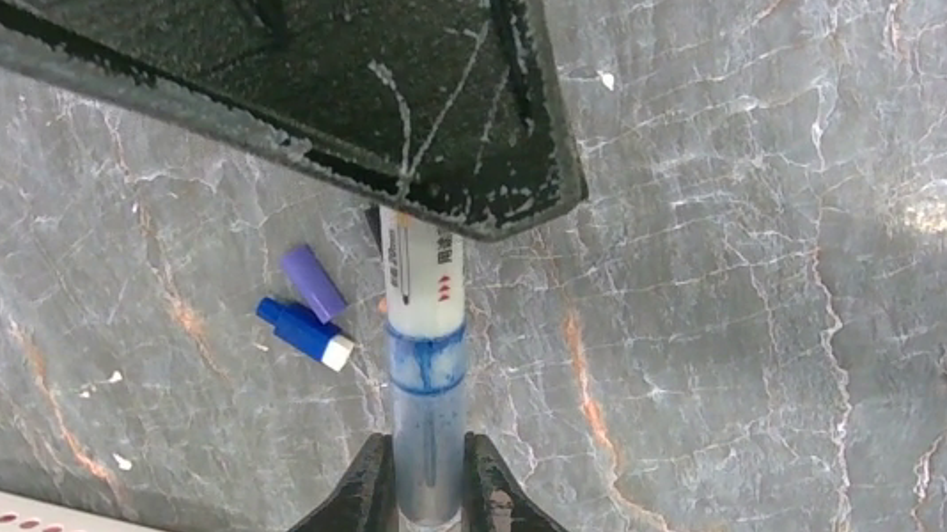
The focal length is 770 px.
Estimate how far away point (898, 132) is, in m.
0.222
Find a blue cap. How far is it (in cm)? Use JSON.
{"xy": [311, 336], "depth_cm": 30.2}
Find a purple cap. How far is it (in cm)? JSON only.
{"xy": [300, 266], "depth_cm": 29.5}
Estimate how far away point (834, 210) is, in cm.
23.5
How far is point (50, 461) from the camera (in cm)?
39.8
